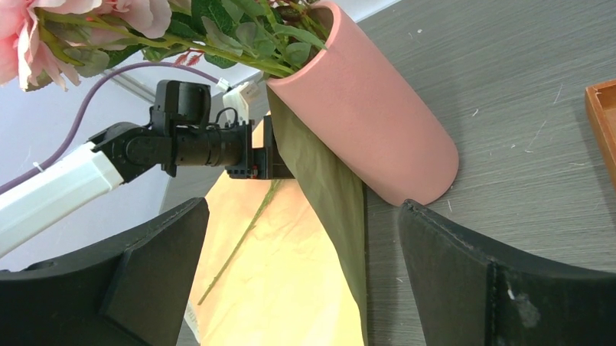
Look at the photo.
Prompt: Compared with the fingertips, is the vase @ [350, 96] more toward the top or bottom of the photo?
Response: The vase @ [350, 96] is nearer the top of the photo than the fingertips.

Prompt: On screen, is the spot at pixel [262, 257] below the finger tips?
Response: Yes.

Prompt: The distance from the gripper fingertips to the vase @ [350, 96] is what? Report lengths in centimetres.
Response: Around 15.9 centimetres to the vase @ [350, 96].

